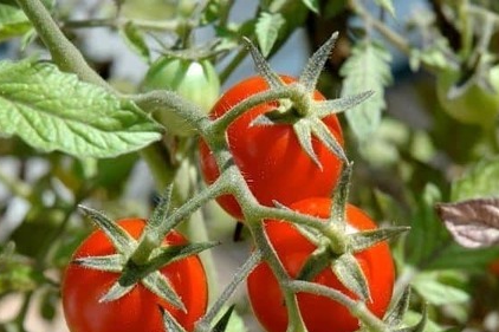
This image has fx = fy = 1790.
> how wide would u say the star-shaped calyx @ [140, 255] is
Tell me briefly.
My estimate is 2.9 cm.
